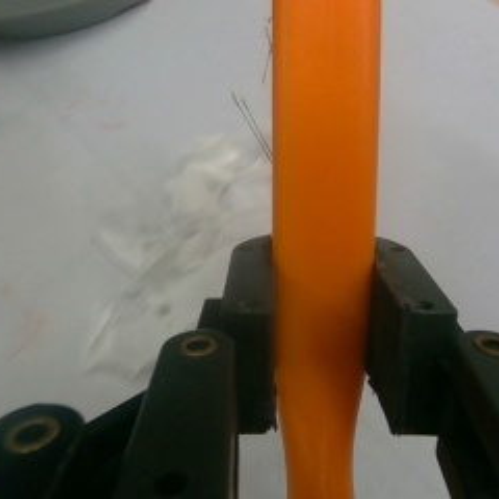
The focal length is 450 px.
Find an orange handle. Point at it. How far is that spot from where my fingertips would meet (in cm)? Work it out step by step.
Where the fingertips would meet: at (313, 275), depth ≈ 11.2 cm
Orange handle: at (323, 208), depth ≈ 8.8 cm
Forward = object depth - fingertip depth = 8.8 - 11.2 = -2.4 cm
Right of the fingertips ≈ 0.0 cm
Down from the fingertips ≈ -1.4 cm
Straight-line distance = √(forward² + right² + down²) = √((-2.4)² + 0.0² + (-1.4)²) = 2.8 cm
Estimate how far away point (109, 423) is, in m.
0.07
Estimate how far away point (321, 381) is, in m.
0.10
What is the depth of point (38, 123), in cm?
31.5
